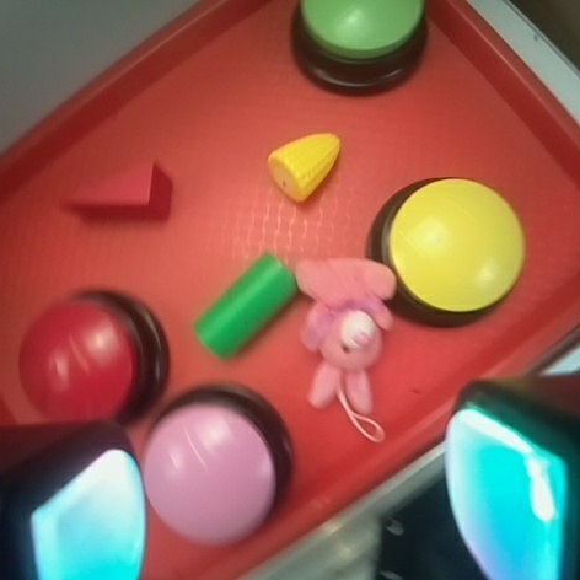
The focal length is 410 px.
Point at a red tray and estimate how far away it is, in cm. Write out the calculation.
Pixel: (211, 95)
Edge pixels: (111, 69), (421, 451)
Size in pixels = sqrt((421 - 111)**2 + (451 - 69)**2) = 492 px
Physical size ~ 31.7 cm
Depth = focal length * physical size / size in pixels = 410 * 31.7 / 492 = 26.4 cm
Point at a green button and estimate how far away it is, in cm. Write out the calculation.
Pixel: (356, 30)
Edge pixels: (307, 29), (414, 29)
Size in pixels = 414 - 307 = 107 px
Physical size ~ 6.3 cm
Depth = focal length * physical size / size in pixels = 410 * 6.3 / 107 = 24.1 cm
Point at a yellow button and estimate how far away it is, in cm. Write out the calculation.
Pixel: (455, 239)
Edge pixels: (388, 245), (524, 245)
Size in pixels = 524 - 388 = 136 px
Physical size ~ 7.5 cm
Depth = focal length * physical size / size in pixels = 410 * 7.5 / 136 = 22.6 cm
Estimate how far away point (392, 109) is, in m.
0.258
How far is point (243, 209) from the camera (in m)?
0.258
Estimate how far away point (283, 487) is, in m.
0.225
